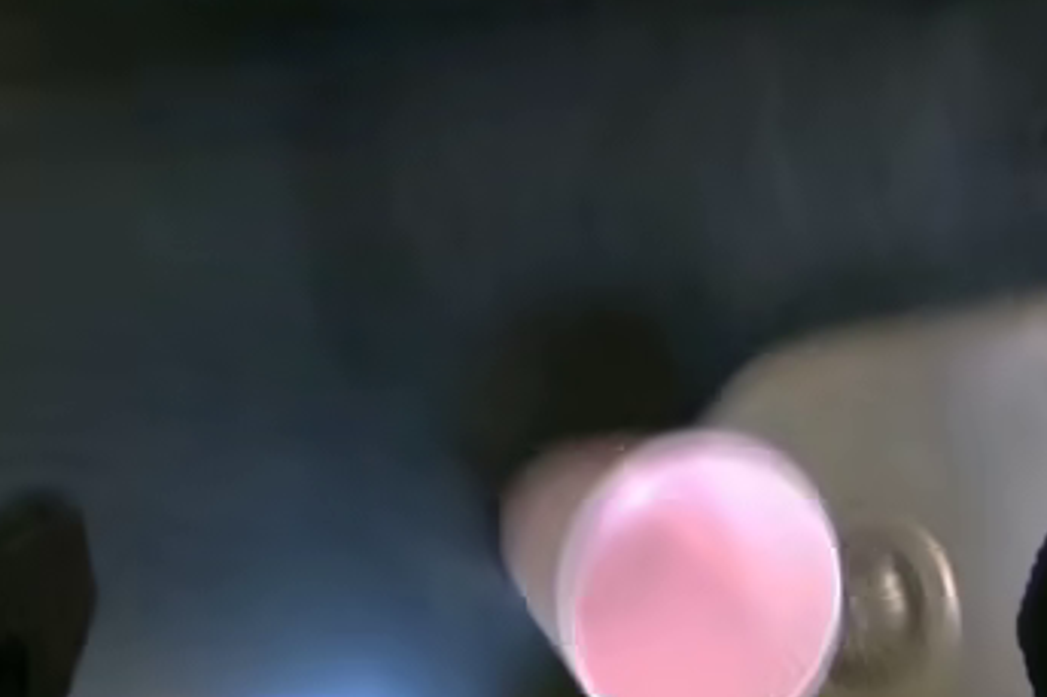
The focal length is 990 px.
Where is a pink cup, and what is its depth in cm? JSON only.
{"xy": [695, 588], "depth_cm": 25.4}
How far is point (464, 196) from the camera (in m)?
0.307
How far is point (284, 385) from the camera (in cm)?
28.6
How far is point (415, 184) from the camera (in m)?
0.302
